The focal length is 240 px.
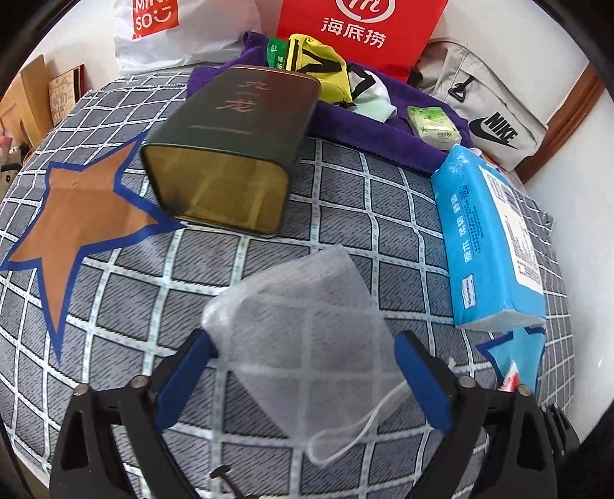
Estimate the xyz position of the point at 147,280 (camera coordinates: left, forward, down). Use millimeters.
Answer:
(90, 115, 8)

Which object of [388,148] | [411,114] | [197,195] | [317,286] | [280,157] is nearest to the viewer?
[280,157]

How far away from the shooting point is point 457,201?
16.4 cm

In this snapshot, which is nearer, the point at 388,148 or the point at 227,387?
the point at 227,387

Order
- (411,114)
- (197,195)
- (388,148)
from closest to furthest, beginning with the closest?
(197,195)
(388,148)
(411,114)

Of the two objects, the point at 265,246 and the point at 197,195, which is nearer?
the point at 197,195

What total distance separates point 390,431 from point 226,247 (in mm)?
149

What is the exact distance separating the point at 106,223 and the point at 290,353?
0.149 metres

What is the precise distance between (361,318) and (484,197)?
0.133m

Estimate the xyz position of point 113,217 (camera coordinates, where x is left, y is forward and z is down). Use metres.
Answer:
(0.132, 0.122, -0.034)

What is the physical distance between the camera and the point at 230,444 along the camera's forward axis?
9.1 cm

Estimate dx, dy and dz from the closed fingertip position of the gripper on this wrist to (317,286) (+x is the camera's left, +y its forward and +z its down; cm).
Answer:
(-0.9, 0.6, -2.3)

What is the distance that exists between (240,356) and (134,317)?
6.4 centimetres

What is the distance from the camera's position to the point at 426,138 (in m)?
0.218

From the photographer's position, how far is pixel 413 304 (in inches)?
5.80

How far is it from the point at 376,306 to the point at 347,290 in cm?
2.2

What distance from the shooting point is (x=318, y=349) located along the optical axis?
122mm

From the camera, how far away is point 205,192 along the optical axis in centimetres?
11.2

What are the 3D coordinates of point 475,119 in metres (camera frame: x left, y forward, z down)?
(-0.309, 0.275, -0.264)

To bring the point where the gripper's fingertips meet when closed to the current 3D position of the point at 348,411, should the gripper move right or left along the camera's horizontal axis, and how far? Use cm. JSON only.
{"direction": "right", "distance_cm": 2.5}

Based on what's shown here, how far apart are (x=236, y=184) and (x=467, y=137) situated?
34.9 cm

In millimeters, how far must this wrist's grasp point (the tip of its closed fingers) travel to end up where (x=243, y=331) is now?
34

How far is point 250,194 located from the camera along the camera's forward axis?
0.109m

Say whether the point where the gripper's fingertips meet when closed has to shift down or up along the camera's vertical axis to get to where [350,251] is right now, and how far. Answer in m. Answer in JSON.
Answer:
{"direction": "up", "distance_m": 0.044}

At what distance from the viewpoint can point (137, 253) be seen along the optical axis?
0.389 feet

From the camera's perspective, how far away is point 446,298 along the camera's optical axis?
15.9 cm
